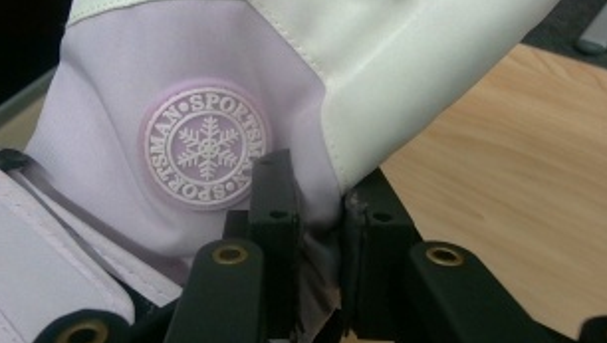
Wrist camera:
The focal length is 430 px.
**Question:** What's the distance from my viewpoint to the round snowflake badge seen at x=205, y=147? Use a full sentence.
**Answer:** The round snowflake badge seen at x=205, y=147 is at a depth of 9 cm.

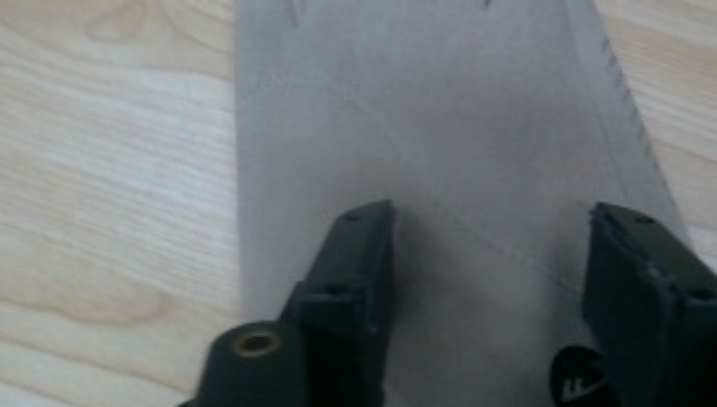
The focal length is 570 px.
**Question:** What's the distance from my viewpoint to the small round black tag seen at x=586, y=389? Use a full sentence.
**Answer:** The small round black tag seen at x=586, y=389 is at a depth of 9 cm.

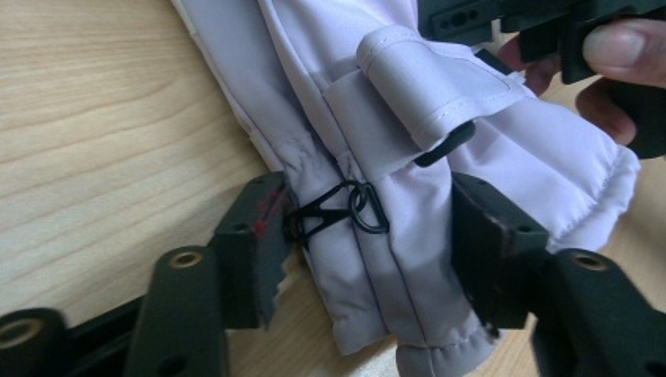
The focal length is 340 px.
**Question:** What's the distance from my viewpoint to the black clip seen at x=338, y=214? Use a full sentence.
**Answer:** The black clip seen at x=338, y=214 is at a depth of 9 cm.

